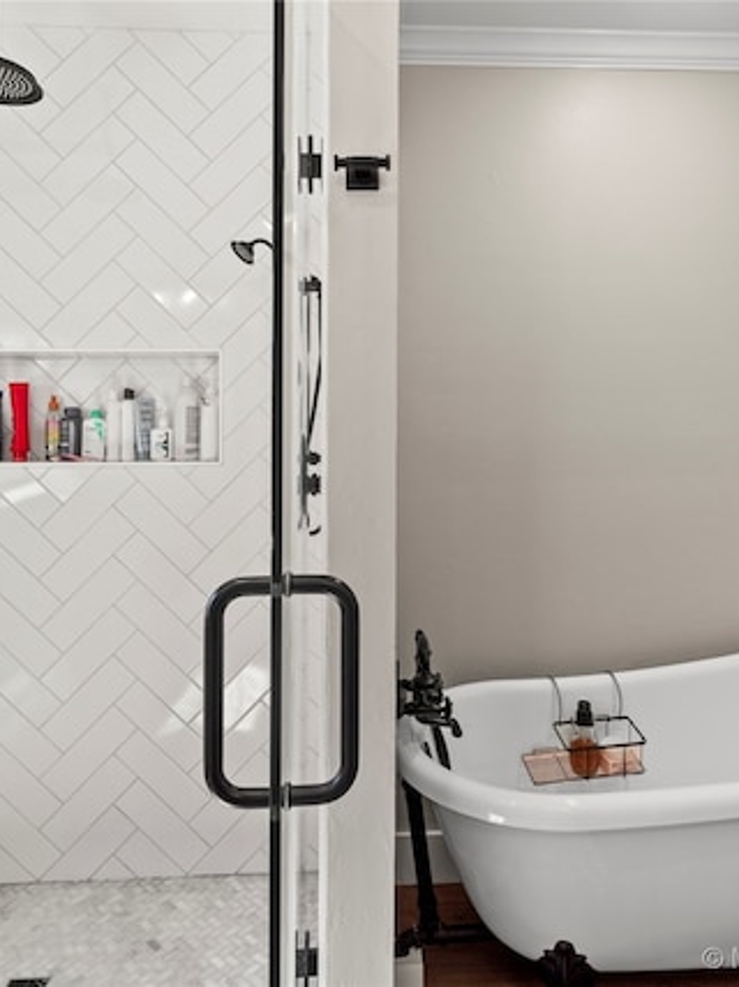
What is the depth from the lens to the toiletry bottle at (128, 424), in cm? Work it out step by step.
Edges: (128, 387), (128, 462)
Actual span across the view ≈ 20.9 cm
Span in pixels = 462 - 387 = 75 px
Focal length ≈ 840 px
Depth = focal length * actual span / span in pixels = 840 * 20.9 / 75 = 234.1 cm
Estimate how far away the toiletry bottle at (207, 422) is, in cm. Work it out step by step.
Edges: (209, 383), (208, 462)
Actual span across the view ≈ 22.4 cm
Span in pixels = sqrt((209 - 208)^2 + (462 - 383)^2) = 79 px
Depth = focal length * actual span / span in pixels = 840 * 22.4 / 79 = 238.2 cm
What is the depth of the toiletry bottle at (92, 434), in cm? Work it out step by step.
Edges: (93, 407), (93, 461)
Actual span across the view ≈ 14.9 cm
Span in pixels = 461 - 407 = 54 px
Depth = focal length * actual span / span in pixels = 840 * 14.9 / 54 = 231.8 cm
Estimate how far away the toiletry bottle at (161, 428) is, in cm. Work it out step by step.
Edges: (160, 402), (161, 461)
Actual span across the view ≈ 16.9 cm
Span in pixels = sqrt((161 - 160)^2 + (461 - 402)^2) = 59 px
Depth = focal length * actual span / span in pixels = 840 * 16.9 / 59 = 240.6 cm
